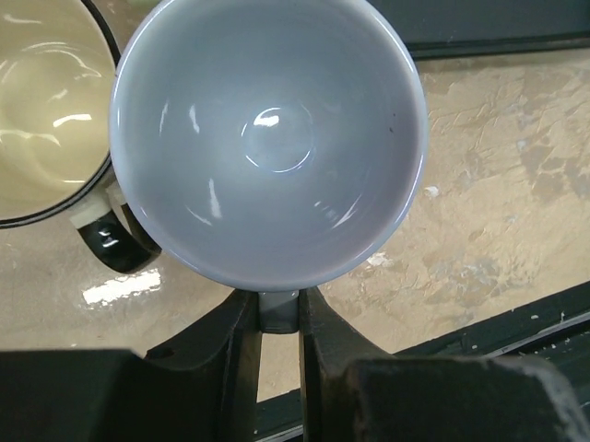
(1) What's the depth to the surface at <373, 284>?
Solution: 24.4 centimeters
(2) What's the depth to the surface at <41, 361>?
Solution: 3.3 centimeters
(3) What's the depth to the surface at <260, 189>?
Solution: 13.1 centimeters
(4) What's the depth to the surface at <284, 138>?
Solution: 13.4 centimeters
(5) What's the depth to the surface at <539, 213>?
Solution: 26.6 centimeters
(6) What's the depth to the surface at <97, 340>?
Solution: 20.9 centimeters
